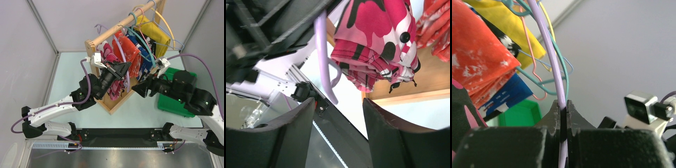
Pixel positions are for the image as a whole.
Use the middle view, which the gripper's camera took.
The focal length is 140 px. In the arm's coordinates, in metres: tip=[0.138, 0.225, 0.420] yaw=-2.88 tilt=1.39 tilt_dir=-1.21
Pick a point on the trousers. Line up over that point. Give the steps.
Trousers: at (376, 45)
Where the gripper would land: (397, 137)
Error right in the image ≈ 0.044 m, after correcting for the viewing angle (in raw pixels, the point is left of the landing spot)
Error up in the image ≈ 0.091 m
Image right, in the arm's axes = (cos(yaw), sin(yaw)) = (cos(-2.88), sin(-2.88)) = (-0.966, -0.259)
Image up, in the arm's axes = (-sin(yaw), cos(yaw)) = (0.259, -0.966)
Move = error right · image right + error up · image up = 0.044 · (-0.966, -0.259) + 0.091 · (0.259, -0.966) = (-0.019, -0.099) m
Target = tip + move = (0.138, 0.225) + (-0.019, -0.099) = (0.119, 0.126) m
Length of the move = √((-0.019)² + (-0.099)²) = 0.101 m
Lined up to begin with (within 0.02 m)? 0.101 ≥ 0.02, so no
